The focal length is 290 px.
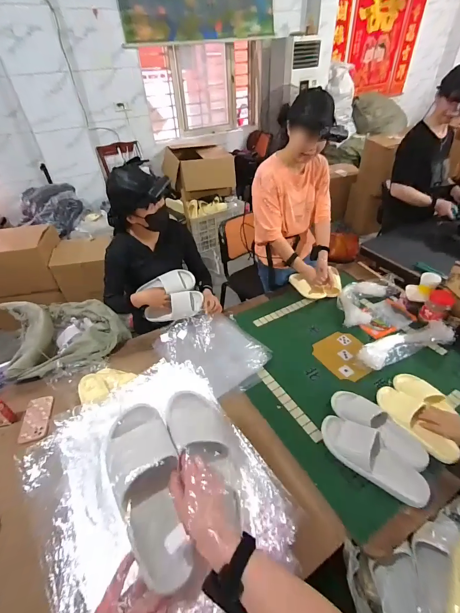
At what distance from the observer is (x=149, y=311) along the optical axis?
1.274 meters

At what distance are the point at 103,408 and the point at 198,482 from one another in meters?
0.333

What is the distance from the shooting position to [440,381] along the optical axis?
1.232 m

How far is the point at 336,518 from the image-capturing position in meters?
0.756

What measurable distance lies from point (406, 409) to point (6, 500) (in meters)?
1.286

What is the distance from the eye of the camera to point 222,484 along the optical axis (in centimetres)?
47.9

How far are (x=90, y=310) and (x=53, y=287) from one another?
112.2cm

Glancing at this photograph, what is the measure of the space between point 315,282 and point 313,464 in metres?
0.836

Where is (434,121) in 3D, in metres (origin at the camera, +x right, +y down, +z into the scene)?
(1.238, -1.125, 1.756)

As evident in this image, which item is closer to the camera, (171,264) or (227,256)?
(171,264)

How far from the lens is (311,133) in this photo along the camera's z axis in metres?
1.195

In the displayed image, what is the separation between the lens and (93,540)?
488 millimetres

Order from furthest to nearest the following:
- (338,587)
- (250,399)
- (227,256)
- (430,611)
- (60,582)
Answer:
(227,256) → (250,399) → (338,587) → (430,611) → (60,582)

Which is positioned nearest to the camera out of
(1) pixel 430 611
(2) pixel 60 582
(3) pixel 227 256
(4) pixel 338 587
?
(2) pixel 60 582

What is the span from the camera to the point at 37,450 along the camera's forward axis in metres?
0.635

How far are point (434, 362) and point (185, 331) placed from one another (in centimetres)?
108.1

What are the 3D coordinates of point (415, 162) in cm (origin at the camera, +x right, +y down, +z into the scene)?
(115.4, -89.7, 179.8)

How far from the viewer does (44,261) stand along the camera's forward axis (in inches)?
82.75

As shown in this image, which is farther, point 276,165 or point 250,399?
point 276,165

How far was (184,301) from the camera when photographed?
126.4 cm

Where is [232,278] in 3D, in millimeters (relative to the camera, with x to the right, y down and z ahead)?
(16, -215, 2206)

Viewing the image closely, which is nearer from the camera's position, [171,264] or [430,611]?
[430,611]

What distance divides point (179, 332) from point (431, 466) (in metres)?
0.939
